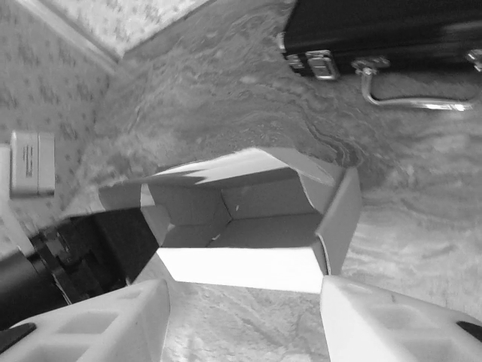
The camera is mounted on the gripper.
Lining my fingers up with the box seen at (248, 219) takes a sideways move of 0.3 in right.
